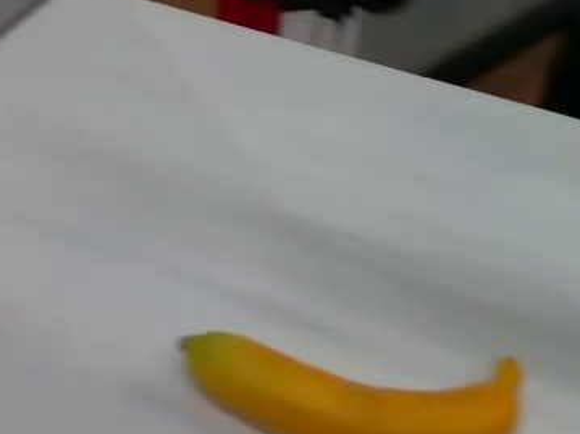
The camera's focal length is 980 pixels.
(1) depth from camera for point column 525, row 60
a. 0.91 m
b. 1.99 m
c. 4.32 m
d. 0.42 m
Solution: b
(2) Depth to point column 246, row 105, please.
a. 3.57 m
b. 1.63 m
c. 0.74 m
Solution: c
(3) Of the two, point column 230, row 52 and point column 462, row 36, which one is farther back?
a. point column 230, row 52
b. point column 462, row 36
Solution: b
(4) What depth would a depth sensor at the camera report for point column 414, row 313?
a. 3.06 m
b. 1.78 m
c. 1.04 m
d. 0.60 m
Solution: d
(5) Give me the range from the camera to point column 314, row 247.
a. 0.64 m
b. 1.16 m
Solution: a
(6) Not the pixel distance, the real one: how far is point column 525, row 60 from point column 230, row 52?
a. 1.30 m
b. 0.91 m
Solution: a
